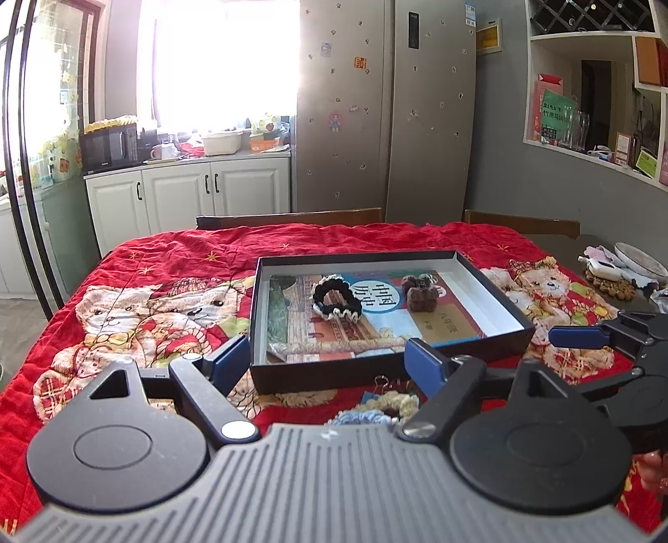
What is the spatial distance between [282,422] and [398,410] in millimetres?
102

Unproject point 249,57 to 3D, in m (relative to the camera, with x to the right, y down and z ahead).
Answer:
(-0.554, -1.427, 1.735)

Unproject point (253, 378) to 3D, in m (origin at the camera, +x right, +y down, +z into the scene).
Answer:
(-0.070, 0.102, 0.264)

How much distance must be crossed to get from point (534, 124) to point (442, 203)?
0.659 meters

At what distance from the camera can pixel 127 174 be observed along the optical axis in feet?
5.041

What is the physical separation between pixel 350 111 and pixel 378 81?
19.8cm

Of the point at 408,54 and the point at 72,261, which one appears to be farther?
the point at 72,261

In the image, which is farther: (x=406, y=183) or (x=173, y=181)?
(x=173, y=181)

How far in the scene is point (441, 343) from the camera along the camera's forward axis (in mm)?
337

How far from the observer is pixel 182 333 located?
1.131 ft

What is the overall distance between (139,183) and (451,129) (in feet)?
5.889

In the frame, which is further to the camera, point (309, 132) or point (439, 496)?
point (309, 132)

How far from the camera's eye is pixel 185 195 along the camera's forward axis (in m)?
1.672

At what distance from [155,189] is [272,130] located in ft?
2.645

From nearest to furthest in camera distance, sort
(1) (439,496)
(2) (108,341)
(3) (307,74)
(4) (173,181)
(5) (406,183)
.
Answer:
(1) (439,496) → (2) (108,341) → (3) (307,74) → (5) (406,183) → (4) (173,181)

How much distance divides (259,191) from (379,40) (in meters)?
1.059

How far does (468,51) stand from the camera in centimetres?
120.5

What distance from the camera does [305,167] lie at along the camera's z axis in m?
1.384

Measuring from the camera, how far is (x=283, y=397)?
277mm

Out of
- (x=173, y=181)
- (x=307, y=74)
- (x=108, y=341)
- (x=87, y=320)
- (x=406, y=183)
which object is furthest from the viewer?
(x=173, y=181)

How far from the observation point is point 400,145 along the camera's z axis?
54.87 inches

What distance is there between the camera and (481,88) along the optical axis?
1.342 meters

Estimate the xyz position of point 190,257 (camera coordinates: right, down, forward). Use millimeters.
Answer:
(-252, -14, 518)
